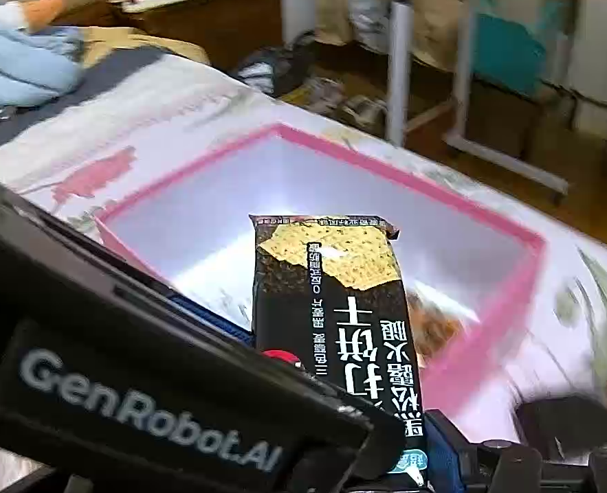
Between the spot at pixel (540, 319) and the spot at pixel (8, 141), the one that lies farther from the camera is the spot at pixel (8, 141).
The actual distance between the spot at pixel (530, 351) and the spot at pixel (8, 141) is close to 34.7 in.
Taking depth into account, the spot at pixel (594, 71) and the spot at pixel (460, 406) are 60.8 in apart.
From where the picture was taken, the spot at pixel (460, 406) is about 13.8 in away.
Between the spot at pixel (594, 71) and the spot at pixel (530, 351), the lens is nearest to the spot at pixel (530, 351).
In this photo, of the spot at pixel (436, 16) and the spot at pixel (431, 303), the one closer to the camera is the spot at pixel (431, 303).
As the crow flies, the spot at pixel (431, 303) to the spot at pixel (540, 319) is 4.2 in.
